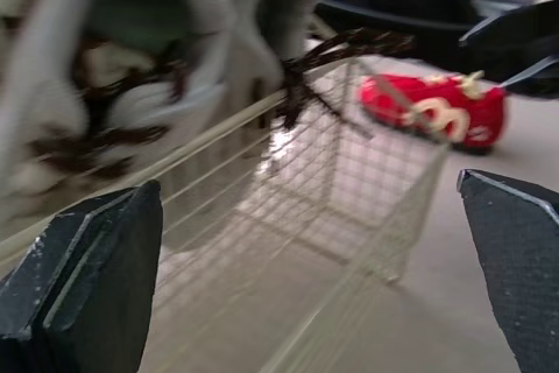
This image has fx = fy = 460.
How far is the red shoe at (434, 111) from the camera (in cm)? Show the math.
True span ≈ 13.7 cm
Edge pixels: (368, 111), (504, 111)
Span in the image = 504 - 368 = 136 px
Depth = focal length * true span / span in the image = 460 * 13.7 / 136 = 46.3 cm
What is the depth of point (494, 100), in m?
0.473
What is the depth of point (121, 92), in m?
0.164
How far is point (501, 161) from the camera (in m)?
0.437
